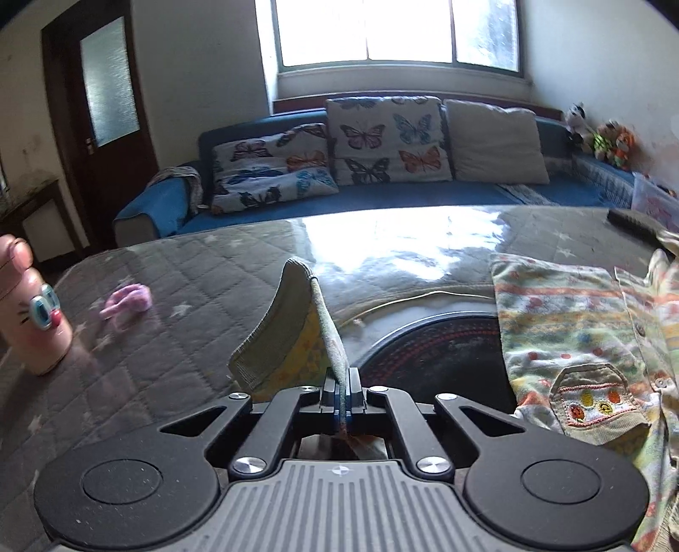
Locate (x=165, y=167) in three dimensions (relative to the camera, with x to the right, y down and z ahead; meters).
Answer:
(-1.098, -0.816, 1.623)

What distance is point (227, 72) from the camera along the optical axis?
1.353m

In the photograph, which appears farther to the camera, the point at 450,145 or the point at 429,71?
the point at 429,71

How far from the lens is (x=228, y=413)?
83 mm

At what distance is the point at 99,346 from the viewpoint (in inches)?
10.32

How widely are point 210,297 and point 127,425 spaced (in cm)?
15.9

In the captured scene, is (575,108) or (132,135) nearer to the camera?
(575,108)

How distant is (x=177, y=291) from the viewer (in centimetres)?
32.5

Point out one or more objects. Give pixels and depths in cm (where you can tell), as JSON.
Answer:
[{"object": "glass-topped table", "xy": [403, 246]}, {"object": "blue sofa", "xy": [382, 195], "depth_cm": 136.4}, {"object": "pink toy bottle", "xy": [30, 306]}, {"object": "dark round disc", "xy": [441, 353], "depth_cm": 23.2}, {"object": "pink hair tie", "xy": [127, 299]}]

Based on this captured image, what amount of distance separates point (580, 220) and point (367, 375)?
0.456 metres

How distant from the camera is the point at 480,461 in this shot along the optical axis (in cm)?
5.9

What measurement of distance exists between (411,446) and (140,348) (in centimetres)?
28.2

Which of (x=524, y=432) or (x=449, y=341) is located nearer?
(x=524, y=432)

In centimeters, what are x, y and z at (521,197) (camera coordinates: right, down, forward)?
(87.5, -49.0, 130.1)

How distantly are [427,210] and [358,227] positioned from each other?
111 millimetres

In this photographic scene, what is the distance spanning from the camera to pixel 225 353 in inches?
9.76

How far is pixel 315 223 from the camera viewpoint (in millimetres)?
423

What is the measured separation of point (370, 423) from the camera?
0.319ft
